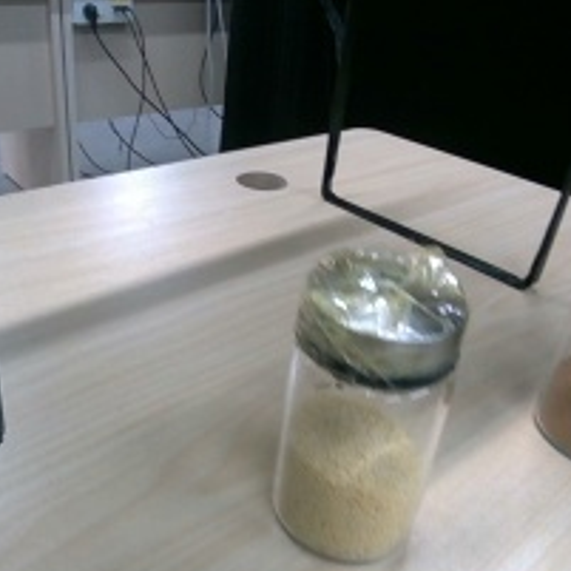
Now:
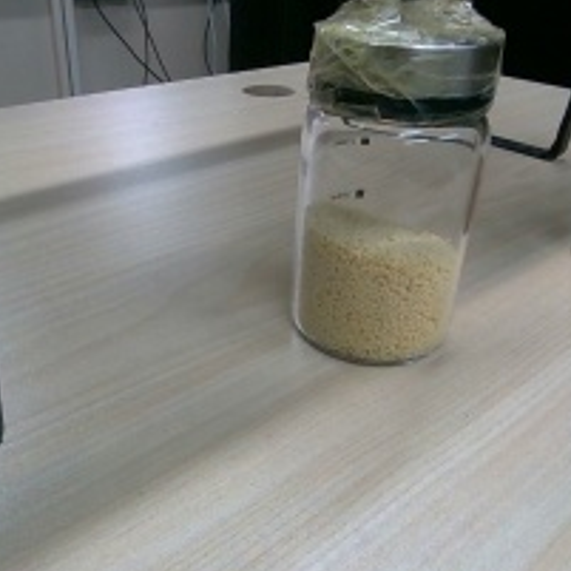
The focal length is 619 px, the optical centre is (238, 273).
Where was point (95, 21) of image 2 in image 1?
[93, 47]
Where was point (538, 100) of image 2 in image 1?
[520, 203]
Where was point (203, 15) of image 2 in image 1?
[200, 44]
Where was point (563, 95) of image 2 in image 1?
[549, 197]
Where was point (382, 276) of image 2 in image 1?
[354, 499]
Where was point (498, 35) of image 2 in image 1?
[465, 311]
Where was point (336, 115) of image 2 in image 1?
[318, 367]
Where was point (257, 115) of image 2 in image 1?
[251, 216]
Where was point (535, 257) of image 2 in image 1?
[499, 423]
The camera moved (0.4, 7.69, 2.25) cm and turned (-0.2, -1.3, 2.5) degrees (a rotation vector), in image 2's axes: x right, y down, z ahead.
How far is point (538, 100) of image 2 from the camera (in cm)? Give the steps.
Same point in image 1: (520, 203)
Lens distortion: small
Without the rotation = (520, 203) rotated by (0.2, 1.3, -2.5) degrees = (534, 187)
Disparity in y = 187 - 100 = 87 px
Pixels from centre = 187 - 273 = -86 px
Depth = (focal length · move down - pixels from centre · move ahead) / disparity = (619 · 7.69 - (-86) · 2.25) / 87 = (4760.11 - (-193.5)) / 87 = 4953.61 / 87 = 56.9 cm
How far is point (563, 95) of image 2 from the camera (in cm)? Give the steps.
Same point in image 1: (549, 197)
Lens distortion: small
Without the rotation = (549, 197) rotated by (0.2, 1.3, -2.5) degrees = (563, 180)
Disparity in y = 180 - 95 = 85 px
Pixels from centre = 180 - 273 = -93 px
Depth = (focal length · move down - pixels from centre · move ahead) / disparity = (619 · 7.69 - (-93) · 2.25) / 85 = (4760.11 - (-209.25)) / 85 = 4969.36 / 85 = 58.5 cm
